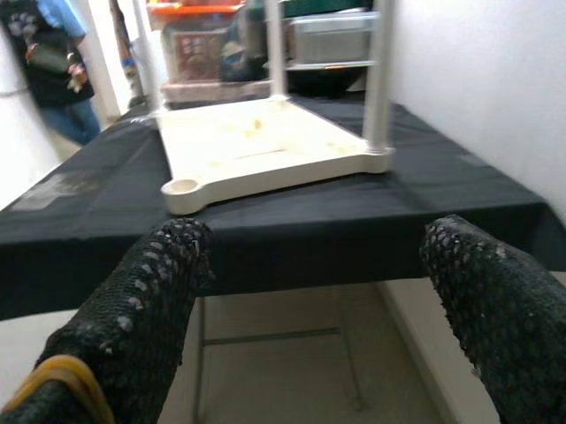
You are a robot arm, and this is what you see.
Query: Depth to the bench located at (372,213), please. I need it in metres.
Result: About 0.485 m.
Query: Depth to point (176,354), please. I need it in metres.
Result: About 0.073 m.
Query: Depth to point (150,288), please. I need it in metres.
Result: About 0.068 m.
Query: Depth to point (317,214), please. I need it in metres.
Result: About 0.489 m.
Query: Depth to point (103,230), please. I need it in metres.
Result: About 0.495 m.
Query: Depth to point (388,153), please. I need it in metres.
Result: About 0.595 m.
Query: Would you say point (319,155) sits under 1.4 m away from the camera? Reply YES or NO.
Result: YES.
